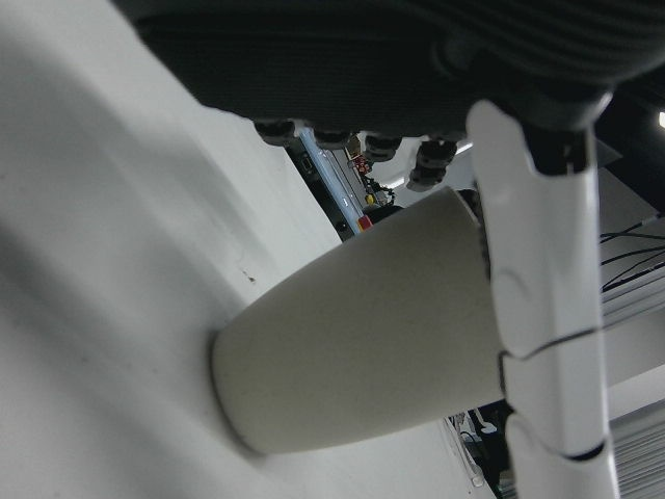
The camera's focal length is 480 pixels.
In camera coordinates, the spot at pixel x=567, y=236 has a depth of 77 mm.
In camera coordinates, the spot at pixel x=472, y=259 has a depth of 131 mm.
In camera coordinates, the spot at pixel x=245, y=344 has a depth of 164 mm.
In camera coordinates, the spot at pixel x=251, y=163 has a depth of 376 mm.
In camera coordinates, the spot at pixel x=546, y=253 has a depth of 79 mm.
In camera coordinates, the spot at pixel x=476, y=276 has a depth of 129 mm.
